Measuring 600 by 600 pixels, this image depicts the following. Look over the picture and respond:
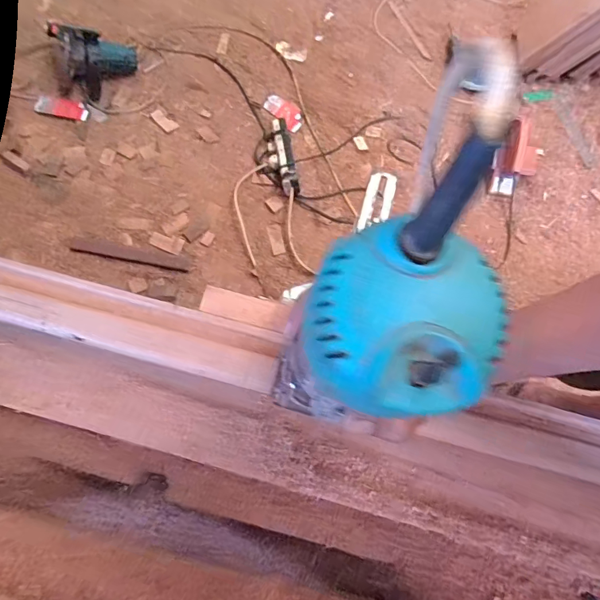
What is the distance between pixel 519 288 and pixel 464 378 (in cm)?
125.5

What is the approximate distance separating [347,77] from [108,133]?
83.3 centimetres

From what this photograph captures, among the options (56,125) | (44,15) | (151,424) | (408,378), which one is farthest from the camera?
(44,15)

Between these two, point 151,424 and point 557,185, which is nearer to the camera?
point 151,424

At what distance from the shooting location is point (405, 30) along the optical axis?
1.67 m

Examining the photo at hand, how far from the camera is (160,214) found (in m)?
1.28

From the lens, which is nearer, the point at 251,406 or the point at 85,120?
the point at 251,406

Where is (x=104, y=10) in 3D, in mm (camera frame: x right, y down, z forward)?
(-730, -1084, 1653)

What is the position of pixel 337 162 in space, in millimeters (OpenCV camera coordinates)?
(115, -422, 1359)

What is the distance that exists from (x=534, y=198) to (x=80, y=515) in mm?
1413

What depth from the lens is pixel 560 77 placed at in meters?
1.59

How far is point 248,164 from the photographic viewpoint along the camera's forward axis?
1352 millimetres

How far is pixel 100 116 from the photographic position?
143.6 cm

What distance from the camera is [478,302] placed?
6.07 inches

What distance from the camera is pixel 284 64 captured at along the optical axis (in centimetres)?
156.5

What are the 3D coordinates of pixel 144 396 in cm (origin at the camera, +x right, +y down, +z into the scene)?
(-13.9, 8.6, 39.5)

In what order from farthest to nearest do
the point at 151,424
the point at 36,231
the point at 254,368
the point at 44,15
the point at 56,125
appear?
the point at 44,15 → the point at 56,125 → the point at 36,231 → the point at 151,424 → the point at 254,368

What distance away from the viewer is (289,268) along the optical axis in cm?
123.3

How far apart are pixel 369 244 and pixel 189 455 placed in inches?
11.92

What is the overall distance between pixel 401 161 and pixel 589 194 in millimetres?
603

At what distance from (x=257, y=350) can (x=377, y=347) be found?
216mm

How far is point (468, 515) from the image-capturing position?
38.4cm

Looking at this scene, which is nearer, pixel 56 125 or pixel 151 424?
pixel 151 424
